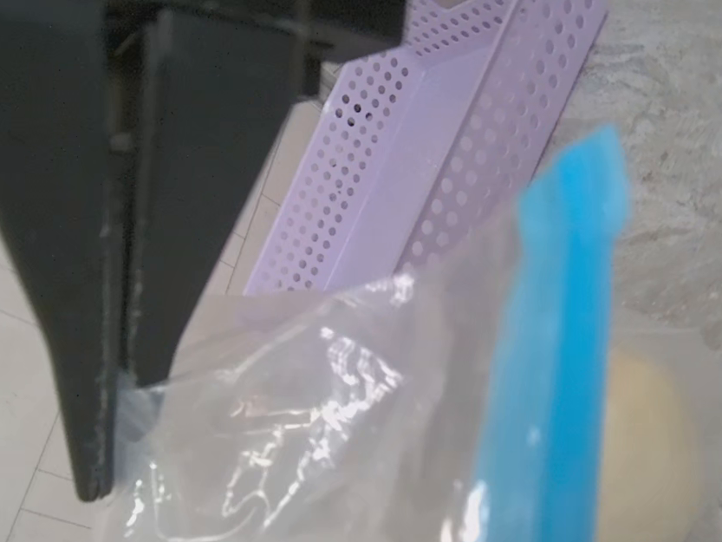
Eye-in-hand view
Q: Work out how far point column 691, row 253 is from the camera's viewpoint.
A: 31.0 centimetres.
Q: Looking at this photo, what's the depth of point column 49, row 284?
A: The depth is 7.8 centimetres.
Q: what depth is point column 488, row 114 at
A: I'd say 40.8 centimetres.
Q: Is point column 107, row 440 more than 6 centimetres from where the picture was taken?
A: Yes.
